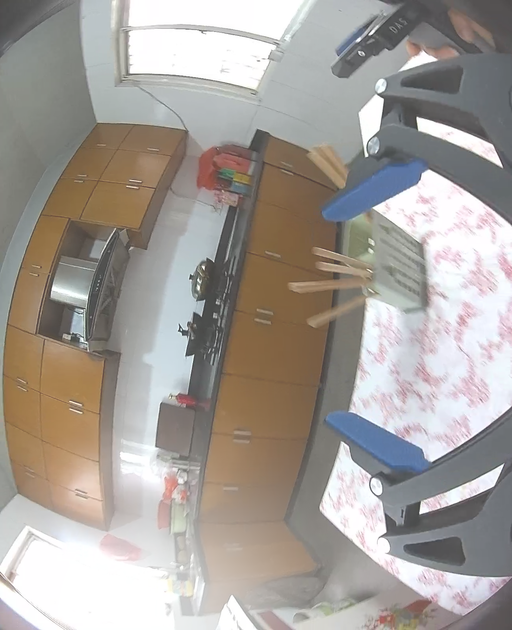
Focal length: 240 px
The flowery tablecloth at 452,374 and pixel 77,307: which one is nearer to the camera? the flowery tablecloth at 452,374
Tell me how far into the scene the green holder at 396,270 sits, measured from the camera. 0.30m
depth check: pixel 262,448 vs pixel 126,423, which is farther pixel 126,423
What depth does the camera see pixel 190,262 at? 1.92m
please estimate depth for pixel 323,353 1.56m
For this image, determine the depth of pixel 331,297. 1.62m
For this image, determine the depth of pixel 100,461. 1.23m
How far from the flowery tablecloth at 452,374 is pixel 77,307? 1.92m
